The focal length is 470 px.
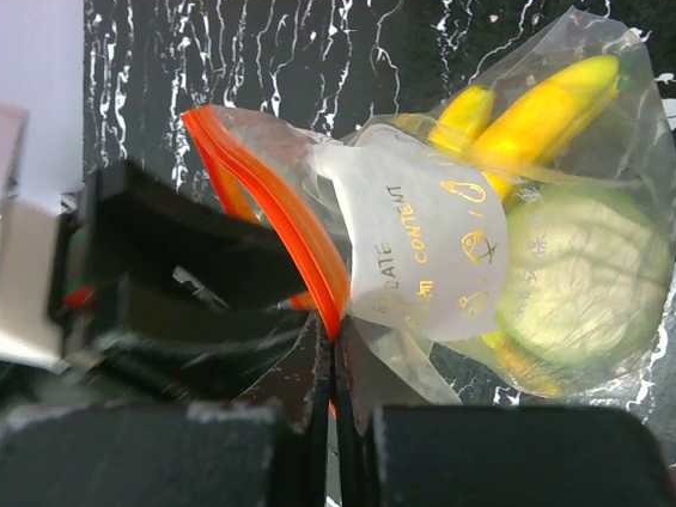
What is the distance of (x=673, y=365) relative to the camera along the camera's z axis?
27.4 centimetres

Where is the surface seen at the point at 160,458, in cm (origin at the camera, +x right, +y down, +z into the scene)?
(-1.2, 1.4, 3.2)

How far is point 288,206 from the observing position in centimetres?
12.9

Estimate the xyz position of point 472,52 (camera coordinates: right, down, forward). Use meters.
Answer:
(0.090, -0.136, 0.315)

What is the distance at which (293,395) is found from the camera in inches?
3.19

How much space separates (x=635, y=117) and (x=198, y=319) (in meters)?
0.242

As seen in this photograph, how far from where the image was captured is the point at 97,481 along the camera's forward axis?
1.22 inches

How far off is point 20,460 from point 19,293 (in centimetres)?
12.6

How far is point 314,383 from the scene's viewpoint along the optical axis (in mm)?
87

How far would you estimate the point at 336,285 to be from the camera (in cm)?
12.5

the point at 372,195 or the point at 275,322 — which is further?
the point at 275,322

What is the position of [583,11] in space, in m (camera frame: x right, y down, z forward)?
(0.143, -0.142, 0.272)

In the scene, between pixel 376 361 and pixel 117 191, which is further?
pixel 117 191

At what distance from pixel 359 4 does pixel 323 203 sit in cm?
29.0

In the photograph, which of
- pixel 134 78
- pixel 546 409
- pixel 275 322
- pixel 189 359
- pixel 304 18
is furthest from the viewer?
pixel 134 78

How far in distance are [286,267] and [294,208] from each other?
90 mm

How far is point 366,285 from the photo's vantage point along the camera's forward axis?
0.130m

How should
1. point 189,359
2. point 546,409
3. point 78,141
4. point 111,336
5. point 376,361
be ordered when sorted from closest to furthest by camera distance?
point 546,409
point 376,361
point 111,336
point 189,359
point 78,141

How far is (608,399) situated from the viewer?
299 mm

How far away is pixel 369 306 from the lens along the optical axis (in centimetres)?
13.2

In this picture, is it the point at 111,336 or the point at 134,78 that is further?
the point at 134,78

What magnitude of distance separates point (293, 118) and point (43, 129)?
1.587ft

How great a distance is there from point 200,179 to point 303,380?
469mm
